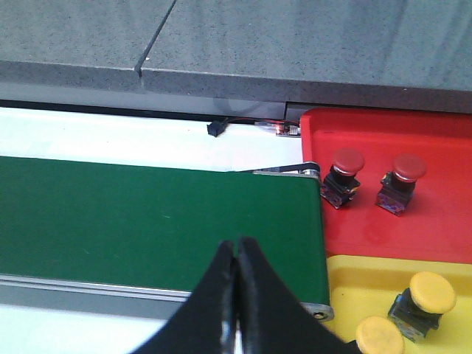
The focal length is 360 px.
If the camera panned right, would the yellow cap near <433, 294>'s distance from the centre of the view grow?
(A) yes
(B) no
B
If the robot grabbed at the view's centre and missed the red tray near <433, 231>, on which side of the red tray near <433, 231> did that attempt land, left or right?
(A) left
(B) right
A
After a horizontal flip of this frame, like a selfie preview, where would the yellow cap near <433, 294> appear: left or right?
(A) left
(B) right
A
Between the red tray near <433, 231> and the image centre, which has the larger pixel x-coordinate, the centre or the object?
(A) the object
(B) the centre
A
